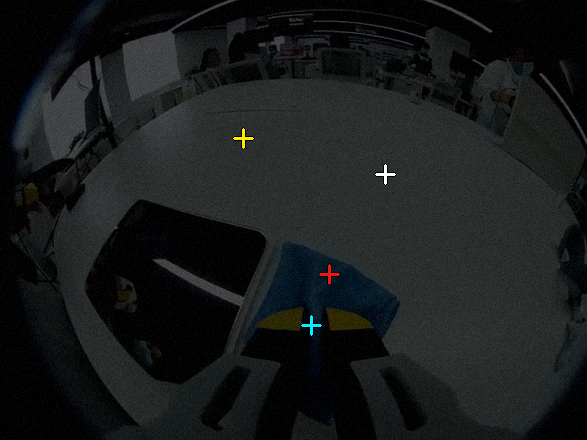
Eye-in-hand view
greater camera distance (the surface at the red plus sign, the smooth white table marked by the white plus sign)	The smooth white table marked by the white plus sign.
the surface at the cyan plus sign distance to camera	10cm.
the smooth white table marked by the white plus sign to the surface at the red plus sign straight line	17cm.
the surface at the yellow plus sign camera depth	30cm.
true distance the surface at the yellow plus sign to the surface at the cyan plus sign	31cm.
